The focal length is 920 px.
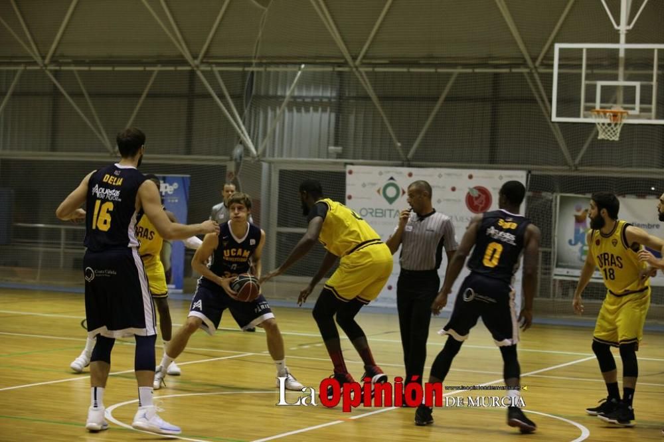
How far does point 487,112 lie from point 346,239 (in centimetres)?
1185

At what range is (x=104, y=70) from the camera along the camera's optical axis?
71.6 ft

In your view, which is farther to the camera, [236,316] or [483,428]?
[236,316]

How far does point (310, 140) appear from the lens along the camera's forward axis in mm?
20672

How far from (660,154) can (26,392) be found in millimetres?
14322

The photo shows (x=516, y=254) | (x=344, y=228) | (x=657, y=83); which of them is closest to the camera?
(x=516, y=254)

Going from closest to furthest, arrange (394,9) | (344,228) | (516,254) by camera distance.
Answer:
(516,254)
(344,228)
(394,9)

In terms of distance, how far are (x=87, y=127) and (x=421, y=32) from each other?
28.9 feet

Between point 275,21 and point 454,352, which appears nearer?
point 454,352

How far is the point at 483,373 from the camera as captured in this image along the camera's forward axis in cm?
1037

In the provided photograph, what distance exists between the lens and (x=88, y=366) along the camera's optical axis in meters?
9.80

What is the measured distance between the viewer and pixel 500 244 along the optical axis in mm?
7016

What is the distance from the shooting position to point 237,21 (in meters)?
20.7

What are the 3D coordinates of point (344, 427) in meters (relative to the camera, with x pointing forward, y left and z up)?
(6.86, -0.10, -1.54)

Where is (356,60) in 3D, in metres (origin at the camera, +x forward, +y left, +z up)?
(19.53, -0.51, 3.40)

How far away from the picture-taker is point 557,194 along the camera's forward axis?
59.8 feet

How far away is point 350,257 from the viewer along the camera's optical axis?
833 centimetres

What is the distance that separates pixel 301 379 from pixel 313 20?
482 inches

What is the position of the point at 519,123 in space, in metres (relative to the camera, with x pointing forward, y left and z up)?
(19.38, -3.94, 2.04)

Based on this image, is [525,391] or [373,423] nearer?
[373,423]

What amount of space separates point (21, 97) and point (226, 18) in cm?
614

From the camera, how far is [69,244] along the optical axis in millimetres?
24562

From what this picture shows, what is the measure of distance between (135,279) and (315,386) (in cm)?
308
